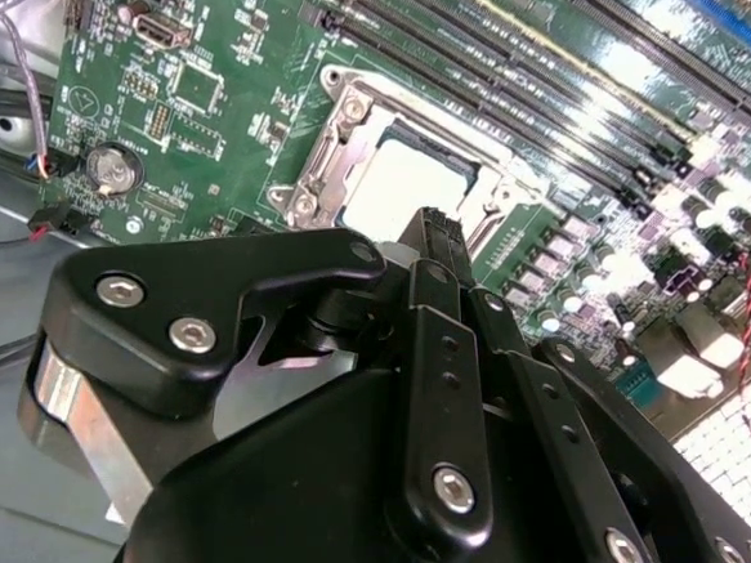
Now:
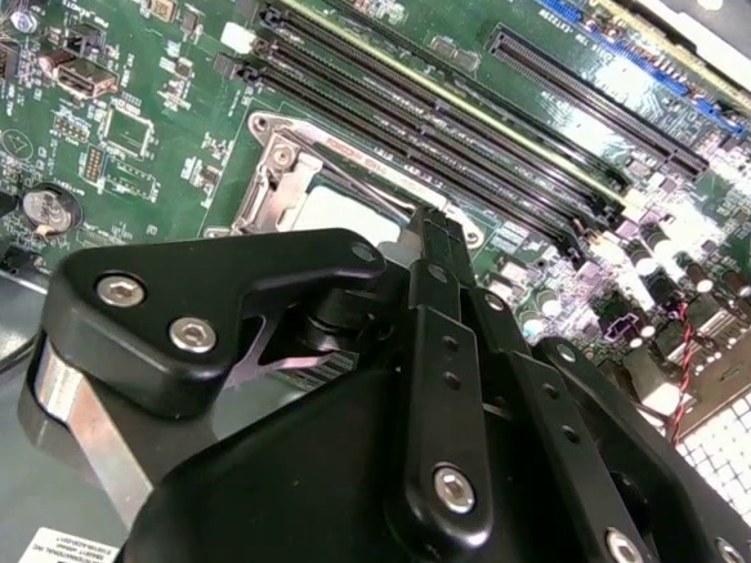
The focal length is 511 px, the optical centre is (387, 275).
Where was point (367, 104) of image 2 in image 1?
[442, 56]
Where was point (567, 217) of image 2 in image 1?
[631, 169]
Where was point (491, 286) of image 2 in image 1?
[552, 243]
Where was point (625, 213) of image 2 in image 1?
[692, 162]
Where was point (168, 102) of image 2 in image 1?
[240, 56]
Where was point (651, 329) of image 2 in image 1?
[708, 282]
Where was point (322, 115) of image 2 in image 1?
[397, 67]
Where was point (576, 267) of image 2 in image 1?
[640, 219]
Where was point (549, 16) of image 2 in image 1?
out of view
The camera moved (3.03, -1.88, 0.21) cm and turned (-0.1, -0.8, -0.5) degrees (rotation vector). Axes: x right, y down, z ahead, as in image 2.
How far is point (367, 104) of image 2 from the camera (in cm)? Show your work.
In image 1: (442, 56)
Lens distortion: small
With the camera's turn undone = (442, 56) rotated by (0.1, 0.8, 0.5) degrees = (451, 55)
Disparity in x = 451 - 367 = 84 px
Pixels from centre = 451 - 387 = 64 px
Depth = (focal length · move right - pixels from centre · move ahead) / disparity = (511 · 3.03 - 64 · 0.21) / 84 = (1548.33 - 13.44) / 84 = 1534.89 / 84 = 18.3 cm
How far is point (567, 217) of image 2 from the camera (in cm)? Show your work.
In image 1: (631, 169)
Lens distortion: small
With the camera's turn undone = (631, 169) rotated by (0.1, 0.8, 0.5) degrees = (641, 170)
Disparity in x = 641 - 567 = 74 px
Pixels from centre = 641 - 387 = 254 px
Depth = (focal length · move right - pixels from centre · move ahead) / disparity = (511 · 3.03 - 254 · 0.21) / 74 = (1548.33 - 53.34) / 74 = 1494.99 / 74 = 20.2 cm
